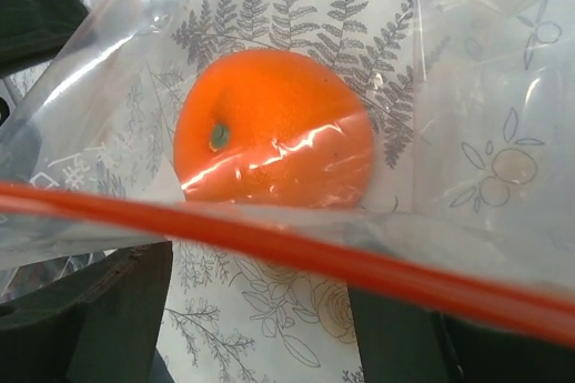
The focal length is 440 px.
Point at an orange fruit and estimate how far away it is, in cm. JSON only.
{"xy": [274, 131], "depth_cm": 13.4}
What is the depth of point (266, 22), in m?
0.206
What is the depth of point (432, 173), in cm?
15.4
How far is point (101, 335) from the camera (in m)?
0.085
